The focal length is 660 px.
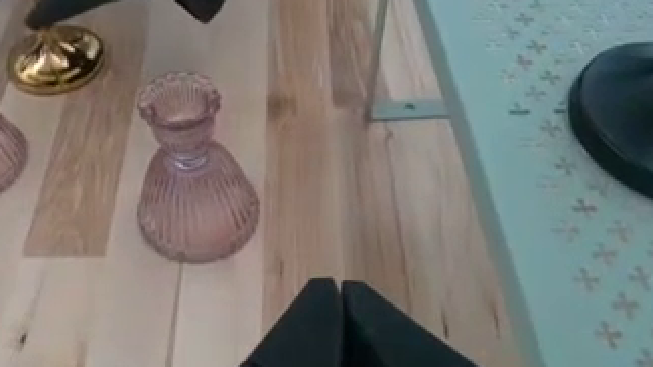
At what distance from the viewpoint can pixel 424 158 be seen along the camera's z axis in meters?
0.409

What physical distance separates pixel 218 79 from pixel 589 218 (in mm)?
299

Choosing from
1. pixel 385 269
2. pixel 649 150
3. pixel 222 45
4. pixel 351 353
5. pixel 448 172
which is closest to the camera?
pixel 351 353

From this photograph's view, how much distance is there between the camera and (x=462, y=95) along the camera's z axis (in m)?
0.225

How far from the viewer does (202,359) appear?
1.041ft

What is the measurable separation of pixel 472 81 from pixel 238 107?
22.5cm

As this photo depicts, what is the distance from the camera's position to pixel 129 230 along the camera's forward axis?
1.189ft

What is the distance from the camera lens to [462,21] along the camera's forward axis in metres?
0.250

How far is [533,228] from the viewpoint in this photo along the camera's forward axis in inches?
7.56

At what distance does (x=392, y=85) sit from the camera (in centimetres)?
44.6

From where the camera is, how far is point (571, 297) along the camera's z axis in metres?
0.178

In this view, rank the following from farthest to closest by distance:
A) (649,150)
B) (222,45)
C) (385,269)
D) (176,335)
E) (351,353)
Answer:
(222,45) > (385,269) > (176,335) > (649,150) > (351,353)

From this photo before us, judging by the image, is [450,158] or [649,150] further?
[450,158]

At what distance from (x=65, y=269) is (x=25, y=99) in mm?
141

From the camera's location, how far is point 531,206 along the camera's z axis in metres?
0.197

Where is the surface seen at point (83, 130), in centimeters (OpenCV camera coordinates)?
(-15.5, -3.4, 40.7)

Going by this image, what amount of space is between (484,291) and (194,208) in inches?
6.28

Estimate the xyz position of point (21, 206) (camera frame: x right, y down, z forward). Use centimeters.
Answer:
(-17.7, 1.3, 36.7)

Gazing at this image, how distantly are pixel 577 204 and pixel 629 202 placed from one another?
16 millimetres

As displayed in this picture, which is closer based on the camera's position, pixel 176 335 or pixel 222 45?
pixel 176 335

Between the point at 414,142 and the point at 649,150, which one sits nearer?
the point at 649,150

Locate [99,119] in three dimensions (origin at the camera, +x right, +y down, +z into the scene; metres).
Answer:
(-0.147, -0.041, 0.413)

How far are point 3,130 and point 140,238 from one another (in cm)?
10.8
